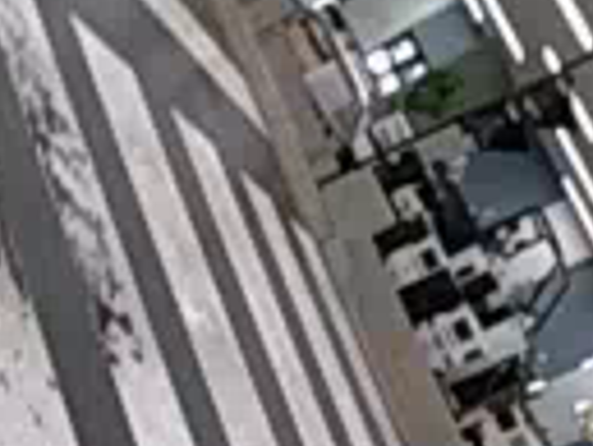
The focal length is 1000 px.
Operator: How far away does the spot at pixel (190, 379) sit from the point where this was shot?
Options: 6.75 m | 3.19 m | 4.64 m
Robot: 3.19 m
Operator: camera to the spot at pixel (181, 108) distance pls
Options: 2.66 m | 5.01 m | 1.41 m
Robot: 5.01 m
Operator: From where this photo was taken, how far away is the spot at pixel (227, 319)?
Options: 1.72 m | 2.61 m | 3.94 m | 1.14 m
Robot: 3.94 m
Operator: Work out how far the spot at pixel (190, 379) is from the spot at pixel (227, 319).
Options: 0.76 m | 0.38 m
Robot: 0.76 m
